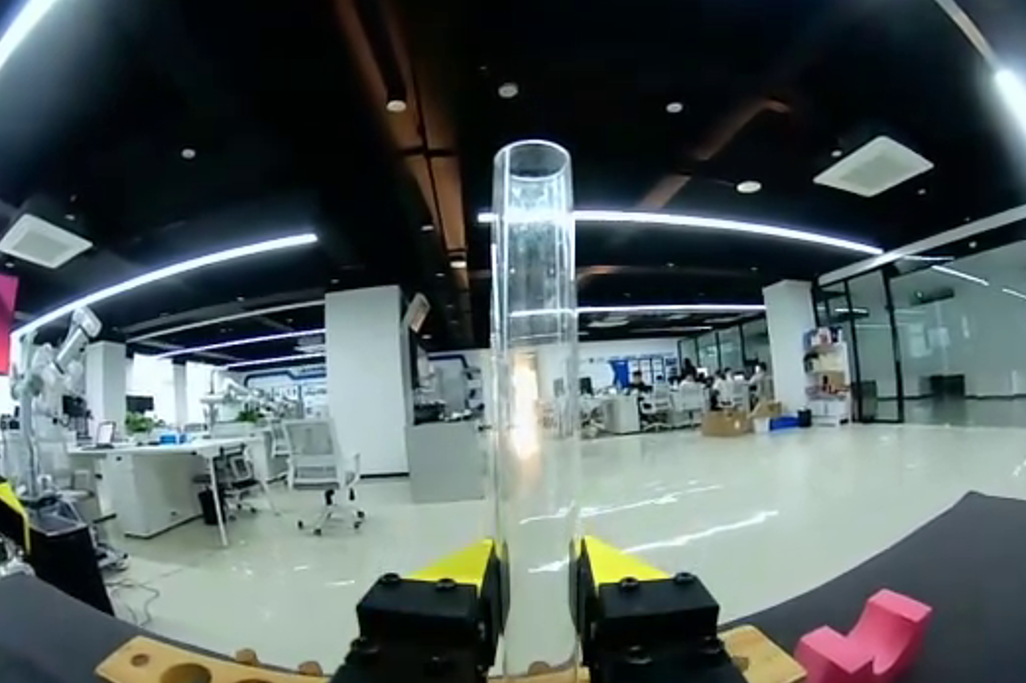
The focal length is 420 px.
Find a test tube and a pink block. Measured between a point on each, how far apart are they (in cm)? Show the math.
Test tube: at (532, 223), depth ≈ 9.9 cm
Pink block: at (853, 666), depth ≈ 11.7 cm
Gap across the image ≈ 21.8 cm
Depth gap = 11.7 - 9.9 = 1.8 cm
Total distance = √(gap across the image² + depth gap²) = √(21.8² + 1.8²) = 21.9 cm
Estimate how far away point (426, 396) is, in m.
5.447
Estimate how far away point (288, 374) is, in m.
5.272
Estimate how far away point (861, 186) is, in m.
2.810
